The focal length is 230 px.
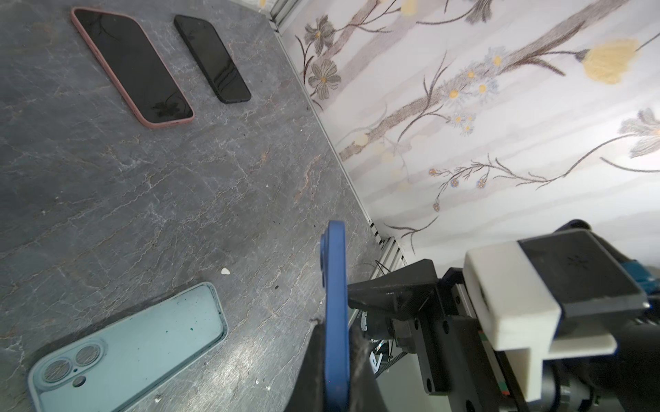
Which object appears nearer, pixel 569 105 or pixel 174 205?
pixel 174 205

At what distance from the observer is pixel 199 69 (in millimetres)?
401

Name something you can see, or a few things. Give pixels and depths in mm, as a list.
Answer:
- light blue case (131, 342): 233 mm

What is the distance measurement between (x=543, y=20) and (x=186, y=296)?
0.771 metres

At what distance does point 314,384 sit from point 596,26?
71.8cm

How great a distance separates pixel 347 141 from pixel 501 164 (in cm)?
42.3

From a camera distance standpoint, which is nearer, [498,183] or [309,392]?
[309,392]

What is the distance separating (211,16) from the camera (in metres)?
0.464

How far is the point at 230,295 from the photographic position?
12.66 inches

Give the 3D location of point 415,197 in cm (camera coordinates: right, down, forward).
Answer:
(23.7, -1.7, 70.0)

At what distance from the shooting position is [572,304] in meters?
0.074

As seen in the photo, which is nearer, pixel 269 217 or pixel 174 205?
pixel 174 205

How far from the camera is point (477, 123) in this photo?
1.871ft

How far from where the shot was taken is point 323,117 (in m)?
0.745

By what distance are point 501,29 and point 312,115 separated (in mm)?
460

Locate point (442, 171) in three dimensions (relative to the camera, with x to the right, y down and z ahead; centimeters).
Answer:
(29.2, -8.3, 64.2)

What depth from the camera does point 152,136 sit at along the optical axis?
0.309m

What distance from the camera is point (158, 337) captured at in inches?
9.81
